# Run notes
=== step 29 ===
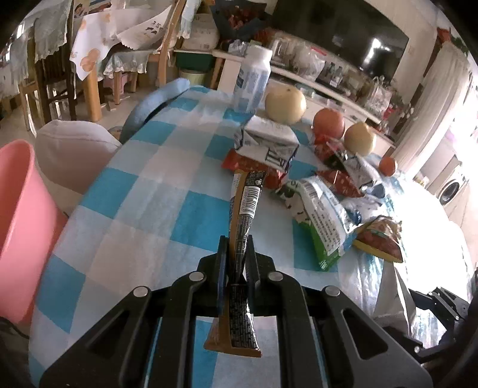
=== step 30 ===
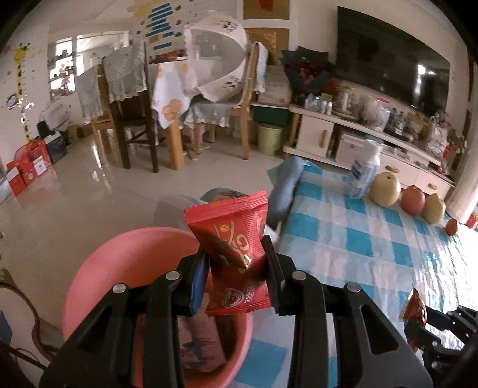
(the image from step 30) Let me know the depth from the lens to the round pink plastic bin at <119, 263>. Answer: About 195 millimeters from the camera.
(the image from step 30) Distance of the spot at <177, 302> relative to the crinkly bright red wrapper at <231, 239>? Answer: I'd say 42 millimeters.
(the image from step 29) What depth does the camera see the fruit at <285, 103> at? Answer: The camera is 295 millimeters from the fruit at <285, 103>.
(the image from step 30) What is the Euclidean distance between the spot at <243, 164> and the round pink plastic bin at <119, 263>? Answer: Best guess: 1222 millimeters.
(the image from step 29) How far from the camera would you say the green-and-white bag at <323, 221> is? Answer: 160 millimeters from the camera.
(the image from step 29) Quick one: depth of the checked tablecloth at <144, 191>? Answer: Approximately 160 millimeters.
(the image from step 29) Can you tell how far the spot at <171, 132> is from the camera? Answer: 230 millimeters, roughly.
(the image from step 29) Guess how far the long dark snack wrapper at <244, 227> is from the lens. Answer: Around 111 millimeters.
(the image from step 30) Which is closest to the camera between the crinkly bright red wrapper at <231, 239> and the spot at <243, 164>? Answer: Looks like the crinkly bright red wrapper at <231, 239>.
